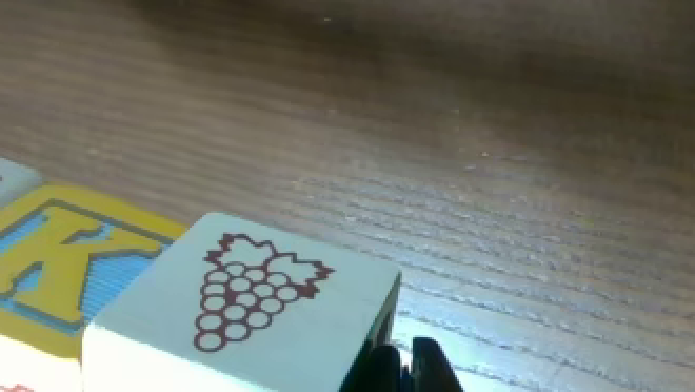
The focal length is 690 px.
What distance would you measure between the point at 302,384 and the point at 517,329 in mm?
114

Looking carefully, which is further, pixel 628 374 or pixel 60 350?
pixel 628 374

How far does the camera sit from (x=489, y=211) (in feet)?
0.597

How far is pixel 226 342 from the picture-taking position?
8.4 cm

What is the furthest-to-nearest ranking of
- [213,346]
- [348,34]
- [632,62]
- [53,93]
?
[53,93] → [348,34] → [632,62] → [213,346]

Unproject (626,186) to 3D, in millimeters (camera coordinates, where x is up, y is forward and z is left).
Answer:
(2, 170, -71)

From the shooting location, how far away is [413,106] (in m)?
0.188

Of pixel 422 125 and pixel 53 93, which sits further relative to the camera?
pixel 53 93

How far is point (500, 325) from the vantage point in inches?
7.17

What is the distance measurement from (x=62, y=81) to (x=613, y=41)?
0.564ft

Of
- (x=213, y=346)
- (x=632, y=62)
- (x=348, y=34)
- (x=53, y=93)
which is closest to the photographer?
(x=213, y=346)

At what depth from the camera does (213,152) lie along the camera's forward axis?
0.686 ft

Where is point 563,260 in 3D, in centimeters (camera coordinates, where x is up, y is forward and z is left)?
(-1.6, 17.6, -5.6)

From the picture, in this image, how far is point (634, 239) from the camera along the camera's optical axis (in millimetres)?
170

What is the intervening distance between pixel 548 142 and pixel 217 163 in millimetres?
97

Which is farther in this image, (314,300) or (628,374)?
(628,374)

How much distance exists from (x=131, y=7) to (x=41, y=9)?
36 millimetres

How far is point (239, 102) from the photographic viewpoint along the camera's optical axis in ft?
0.675

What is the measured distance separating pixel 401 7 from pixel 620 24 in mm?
59

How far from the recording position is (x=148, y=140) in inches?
8.53

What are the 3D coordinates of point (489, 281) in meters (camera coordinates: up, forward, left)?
(-0.023, 0.183, -0.038)

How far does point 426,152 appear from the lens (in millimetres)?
187

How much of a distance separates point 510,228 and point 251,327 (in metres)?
0.109
